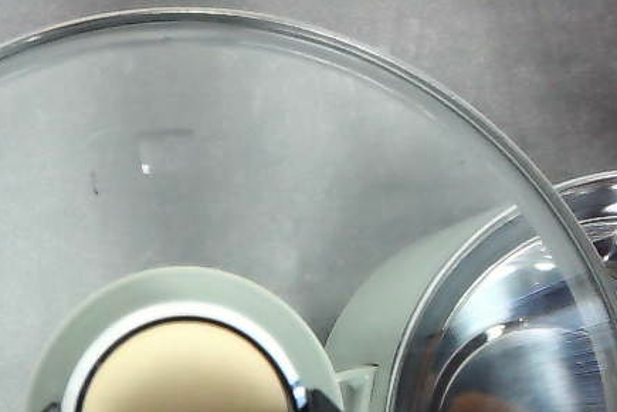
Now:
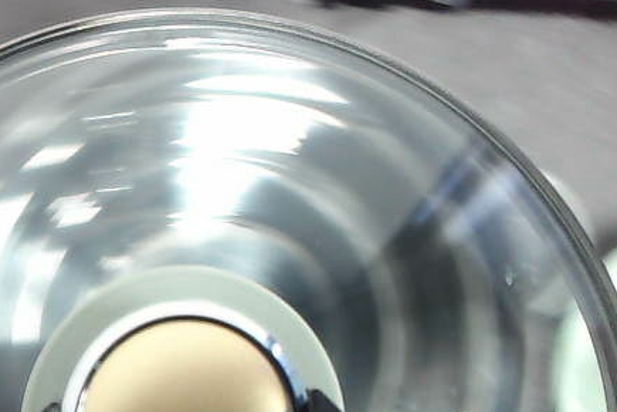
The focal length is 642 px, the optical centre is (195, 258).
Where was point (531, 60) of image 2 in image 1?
out of view
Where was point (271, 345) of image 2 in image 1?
moved
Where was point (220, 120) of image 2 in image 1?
out of view
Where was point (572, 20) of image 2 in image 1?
out of view
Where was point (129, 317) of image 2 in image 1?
moved
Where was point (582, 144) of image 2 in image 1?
out of view
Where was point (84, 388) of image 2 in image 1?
moved
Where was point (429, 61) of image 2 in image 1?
out of view
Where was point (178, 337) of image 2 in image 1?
moved
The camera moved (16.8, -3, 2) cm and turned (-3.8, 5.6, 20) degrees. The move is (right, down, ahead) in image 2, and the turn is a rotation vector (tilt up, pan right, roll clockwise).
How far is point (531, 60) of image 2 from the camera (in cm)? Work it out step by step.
Same point in image 1: out of view, so can't triangulate
Depth by eye: about 42.5 cm
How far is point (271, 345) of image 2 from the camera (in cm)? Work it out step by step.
Same point in image 1: it moved, so can't triangulate
Depth by eye: about 11.9 cm
